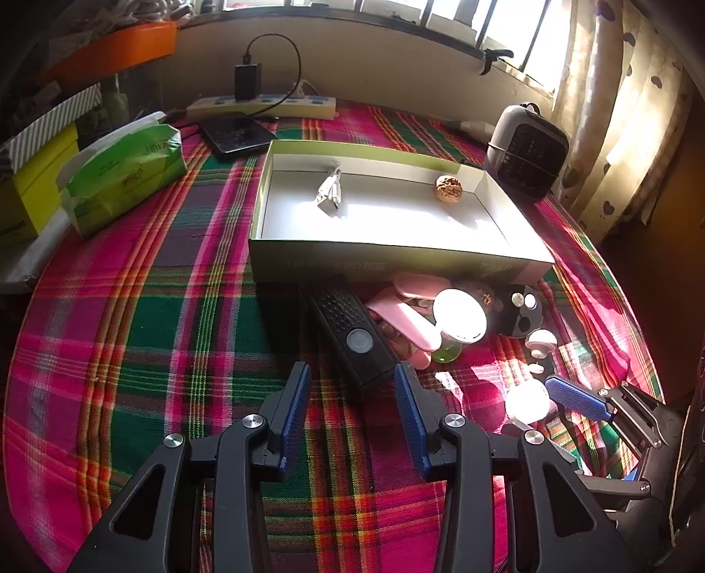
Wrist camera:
(1) With respect to the walnut, where is the black remote in depth from the camera: farther or closer?
Solution: Closer
(2) Does the black remote come in wider than 1 centimetre? Reply YES or NO.
Solution: YES
(3) Relative to the walnut, is the shallow green-sided box located at (396, 264) closer to or farther from the camera?
Solution: Closer
(4) If the robot picked up the black remote and carried it over to the walnut, would it move up or down in the image?
Solution: Up
